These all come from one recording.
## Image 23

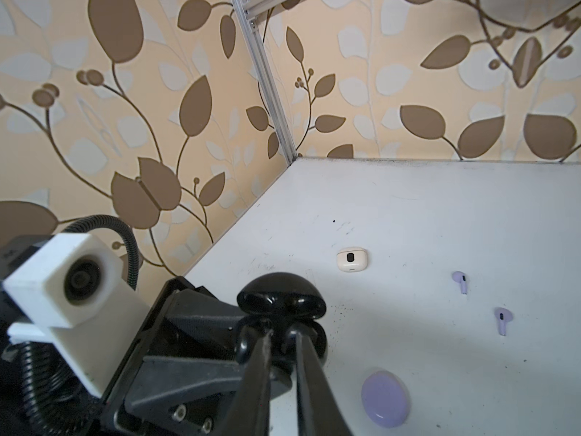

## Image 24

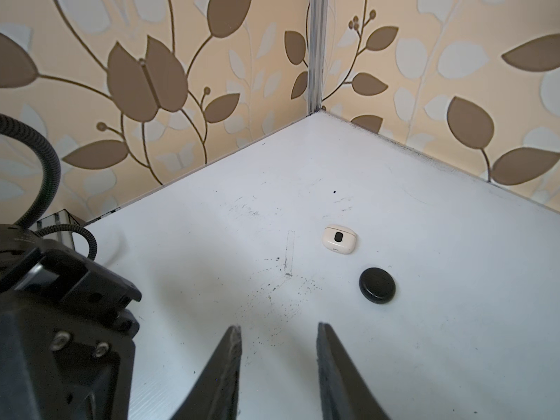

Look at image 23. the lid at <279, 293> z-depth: 12.8 centimetres
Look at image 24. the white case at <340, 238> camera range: 38.9 centimetres
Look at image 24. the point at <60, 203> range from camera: 48.3 centimetres
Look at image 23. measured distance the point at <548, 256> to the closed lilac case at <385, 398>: 30.5 centimetres
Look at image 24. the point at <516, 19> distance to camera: 38.2 centimetres
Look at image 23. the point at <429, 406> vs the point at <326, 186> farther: the point at <326, 186>
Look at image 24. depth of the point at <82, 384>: 11.1 centimetres
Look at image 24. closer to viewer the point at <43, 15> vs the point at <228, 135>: the point at <43, 15>
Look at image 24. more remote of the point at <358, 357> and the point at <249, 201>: the point at <249, 201>
